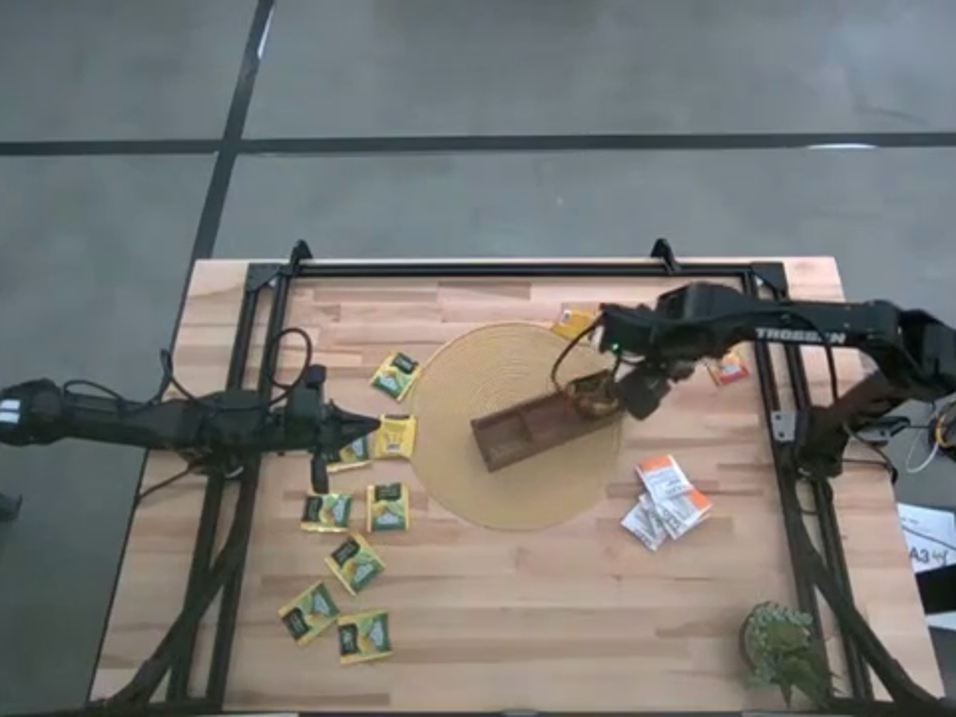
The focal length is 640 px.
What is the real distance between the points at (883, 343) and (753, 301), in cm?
13.4
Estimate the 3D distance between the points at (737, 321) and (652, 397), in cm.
20.6
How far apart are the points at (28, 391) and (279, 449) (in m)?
0.354
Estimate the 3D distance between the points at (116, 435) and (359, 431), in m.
0.339
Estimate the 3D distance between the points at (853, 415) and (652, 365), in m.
0.260
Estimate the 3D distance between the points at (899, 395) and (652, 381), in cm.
29.5
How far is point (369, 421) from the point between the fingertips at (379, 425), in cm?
1.7
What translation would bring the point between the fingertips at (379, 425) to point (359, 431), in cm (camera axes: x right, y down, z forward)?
-2.5, 0.6, -2.2
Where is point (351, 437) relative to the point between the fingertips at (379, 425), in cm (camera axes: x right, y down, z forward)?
-3.8, 1.6, -1.3
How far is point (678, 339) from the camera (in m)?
0.726
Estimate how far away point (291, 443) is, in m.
0.880
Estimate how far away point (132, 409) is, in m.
0.848
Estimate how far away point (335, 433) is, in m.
0.887
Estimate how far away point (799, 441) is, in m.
0.913
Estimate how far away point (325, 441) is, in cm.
88.2
